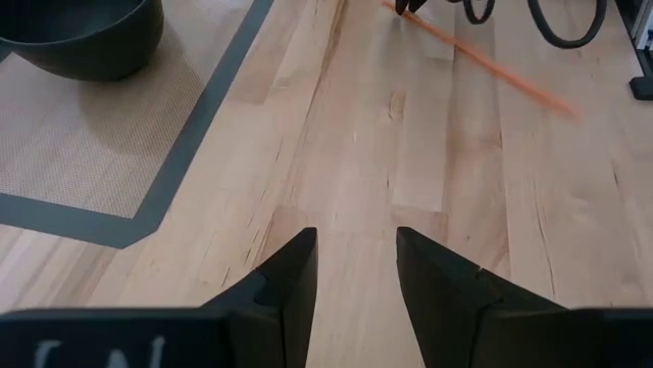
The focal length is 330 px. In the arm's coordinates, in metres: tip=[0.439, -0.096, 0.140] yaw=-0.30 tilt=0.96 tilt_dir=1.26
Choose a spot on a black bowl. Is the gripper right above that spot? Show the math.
Black bowl: pixel (89, 40)
Going straight down, the gripper lands at: (342, 334)
Gap right in the image ≈ -0.212 m
Gap up in the image ≈ 0.213 m
Image right, in the arm's axes = (cos(yaw), sin(yaw)) = (cos(-0.30), sin(-0.30)) = (0.955, -0.296)
Image up, in the arm's axes = (-sin(yaw), cos(yaw)) = (0.296, 0.955)
Move = gap right × image right + gap up × image up = -0.212 × (0.955, -0.296) + 0.213 × (0.296, 0.955) = (-0.139, 0.266) m
Target = tip + move = (0.439, -0.096) + (-0.139, 0.266) = (0.300, 0.170) m
Length of the move = √((-0.139)² + 0.266²) = 0.300 m
Lined up (within 0.02 m)? 0.300 ≥ 0.02, so no
